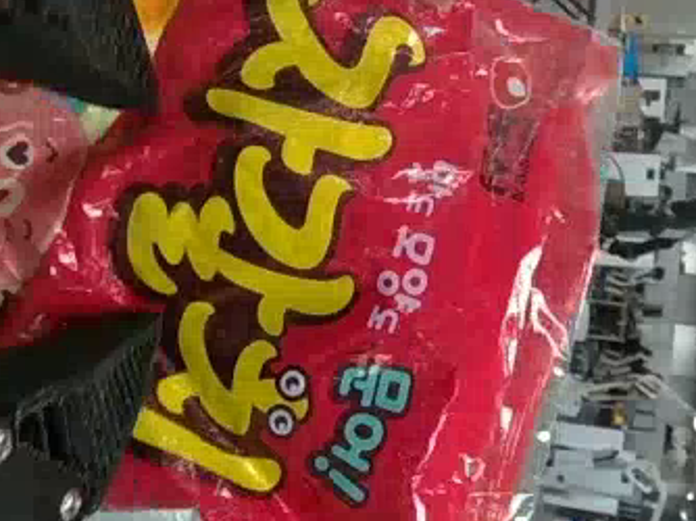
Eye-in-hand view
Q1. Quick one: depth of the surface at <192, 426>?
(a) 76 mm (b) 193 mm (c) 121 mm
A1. (b)

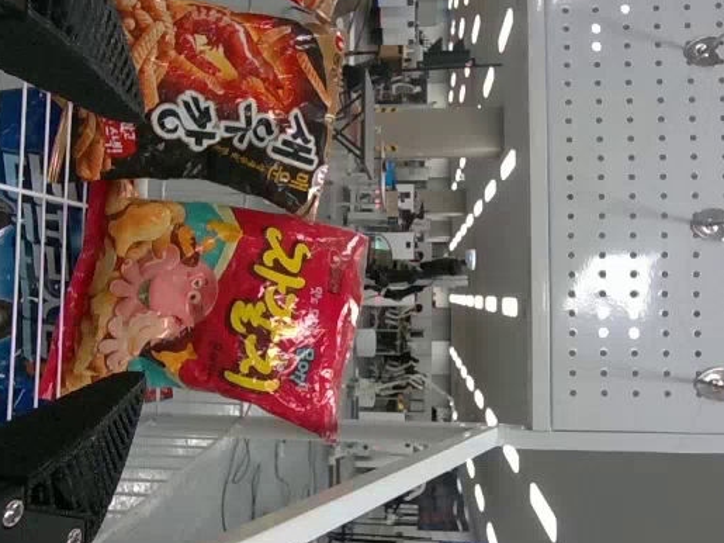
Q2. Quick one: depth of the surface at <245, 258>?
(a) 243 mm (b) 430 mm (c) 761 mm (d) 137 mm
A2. (b)

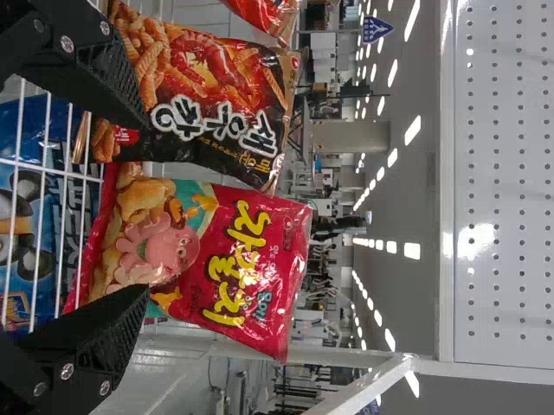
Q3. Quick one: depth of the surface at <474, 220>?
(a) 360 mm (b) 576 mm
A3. (a)

